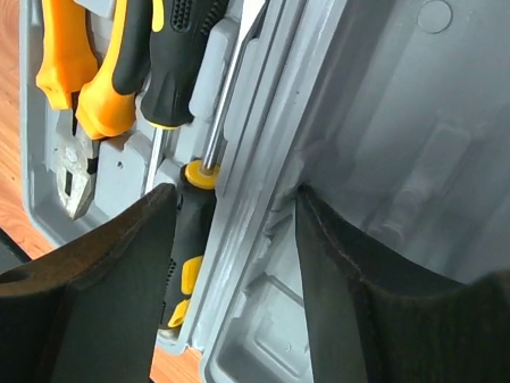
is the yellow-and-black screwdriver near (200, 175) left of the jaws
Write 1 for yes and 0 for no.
1
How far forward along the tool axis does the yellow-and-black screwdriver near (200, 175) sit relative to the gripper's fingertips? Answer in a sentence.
Along where the gripper points, the separation between its tips and the yellow-and-black screwdriver near (200, 175) is 8 mm.
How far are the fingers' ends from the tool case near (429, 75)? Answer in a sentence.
The gap from the gripper tips to the tool case is around 72 mm.
